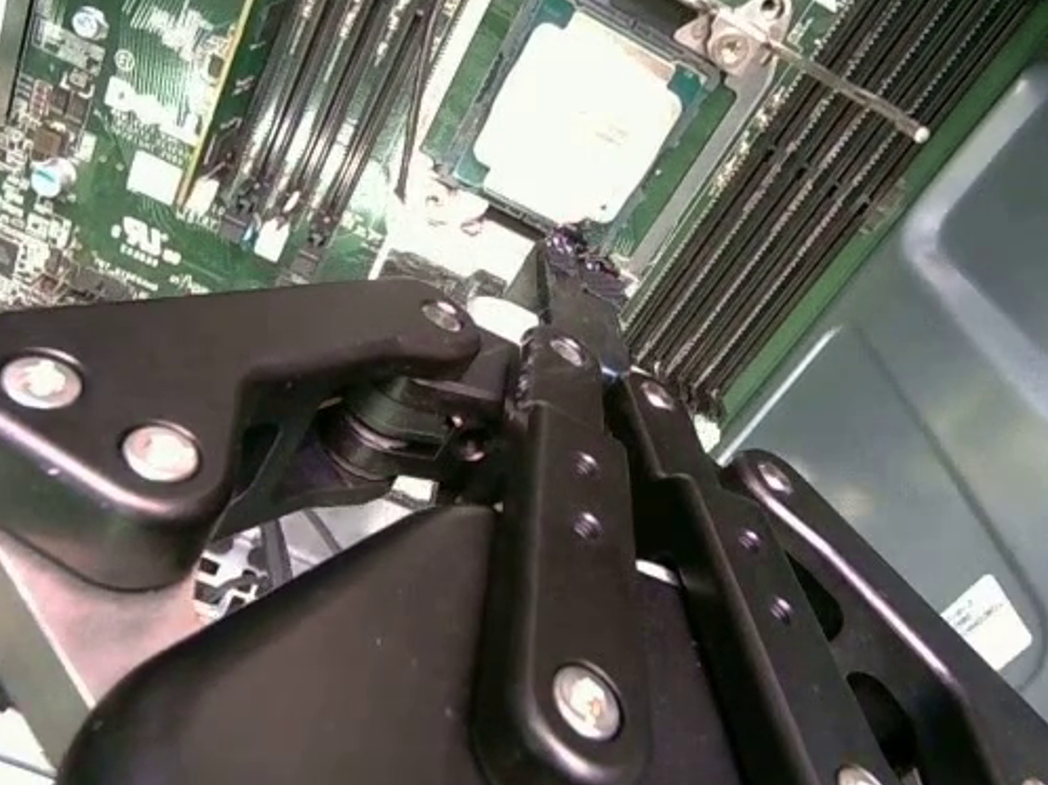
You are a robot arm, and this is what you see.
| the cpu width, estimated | 43mm. |
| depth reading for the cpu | 208mm. |
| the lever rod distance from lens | 204mm. |
